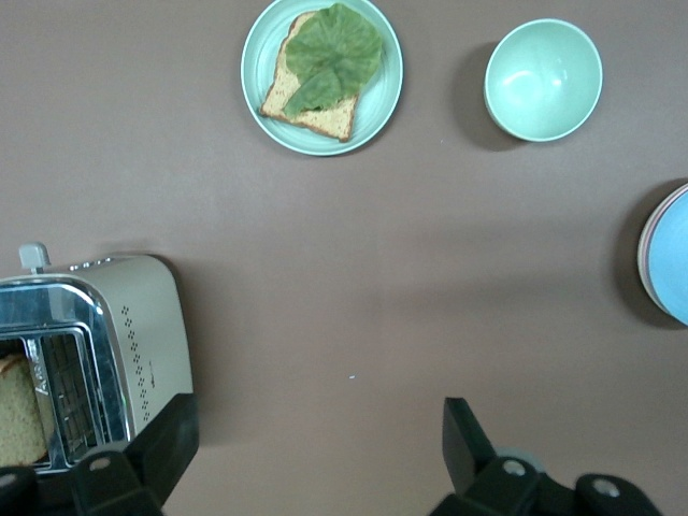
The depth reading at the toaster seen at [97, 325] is 40.2 centimeters.
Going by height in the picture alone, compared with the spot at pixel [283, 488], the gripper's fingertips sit higher.
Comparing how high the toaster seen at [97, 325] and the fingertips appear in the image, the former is higher.
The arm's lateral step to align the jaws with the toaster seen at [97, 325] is 23.3 centimeters left.
